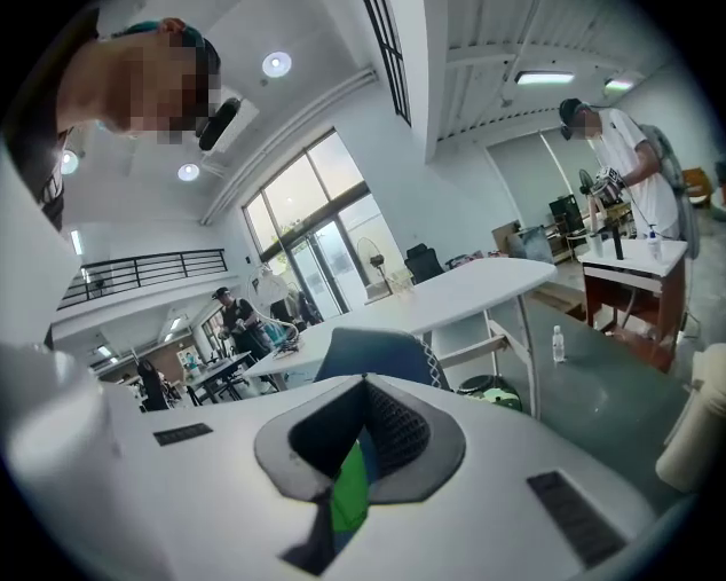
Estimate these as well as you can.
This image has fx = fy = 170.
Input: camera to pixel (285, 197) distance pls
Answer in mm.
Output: about 3896 millimeters
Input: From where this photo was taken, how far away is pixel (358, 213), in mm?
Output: about 3510 millimeters
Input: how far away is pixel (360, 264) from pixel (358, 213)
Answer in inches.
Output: about 42.6 inches
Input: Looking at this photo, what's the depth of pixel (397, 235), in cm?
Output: about 312.7 centimeters
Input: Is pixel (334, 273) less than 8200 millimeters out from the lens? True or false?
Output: true
